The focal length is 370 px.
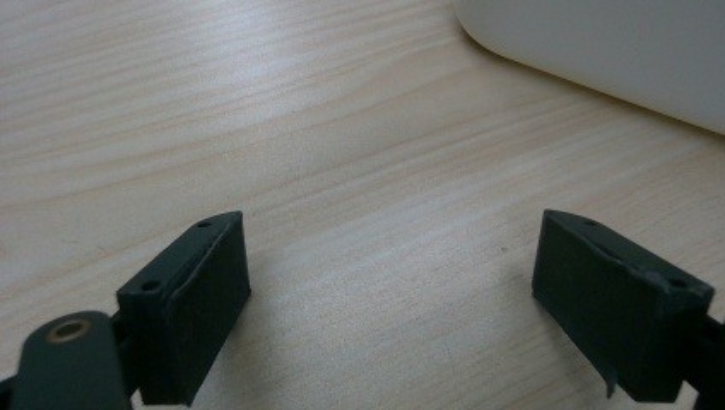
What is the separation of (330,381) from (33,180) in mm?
115

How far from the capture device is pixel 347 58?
5.87 inches

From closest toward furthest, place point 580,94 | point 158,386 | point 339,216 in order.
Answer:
point 158,386, point 339,216, point 580,94

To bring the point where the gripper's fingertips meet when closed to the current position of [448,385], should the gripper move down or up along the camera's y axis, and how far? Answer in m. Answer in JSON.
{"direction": "down", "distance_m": 0.037}

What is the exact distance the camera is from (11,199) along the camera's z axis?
0.379ft

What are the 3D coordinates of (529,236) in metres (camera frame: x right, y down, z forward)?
(0.050, 0.009, 0.111)

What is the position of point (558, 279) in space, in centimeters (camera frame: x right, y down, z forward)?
(4.4, 1.7, 8.3)

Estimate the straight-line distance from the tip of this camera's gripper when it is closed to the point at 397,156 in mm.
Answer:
27

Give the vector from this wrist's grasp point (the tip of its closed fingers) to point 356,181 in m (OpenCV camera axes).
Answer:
(-0.012, -0.015, 0.007)

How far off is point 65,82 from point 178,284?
5.13 inches

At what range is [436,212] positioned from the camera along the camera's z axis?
0.115 m

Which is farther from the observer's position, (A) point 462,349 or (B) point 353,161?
(B) point 353,161

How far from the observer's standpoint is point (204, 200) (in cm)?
11.6

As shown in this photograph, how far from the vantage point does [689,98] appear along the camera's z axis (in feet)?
0.418

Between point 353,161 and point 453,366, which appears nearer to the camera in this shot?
point 453,366

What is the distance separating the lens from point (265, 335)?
9.7 centimetres

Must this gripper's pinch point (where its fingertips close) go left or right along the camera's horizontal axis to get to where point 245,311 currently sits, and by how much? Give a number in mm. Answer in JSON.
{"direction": "left", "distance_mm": 41}

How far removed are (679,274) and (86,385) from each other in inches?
3.51

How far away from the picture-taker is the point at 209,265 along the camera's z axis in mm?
69

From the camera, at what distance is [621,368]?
6.8 cm

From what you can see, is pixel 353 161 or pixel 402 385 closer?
pixel 402 385

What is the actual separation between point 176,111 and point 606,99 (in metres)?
0.160

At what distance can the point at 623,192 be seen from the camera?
0.120 metres

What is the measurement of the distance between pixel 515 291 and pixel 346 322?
0.157ft

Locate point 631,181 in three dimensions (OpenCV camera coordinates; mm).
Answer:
(89, -8, 122)

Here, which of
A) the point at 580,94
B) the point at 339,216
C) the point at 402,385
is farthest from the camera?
the point at 580,94

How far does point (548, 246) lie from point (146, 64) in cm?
15.7
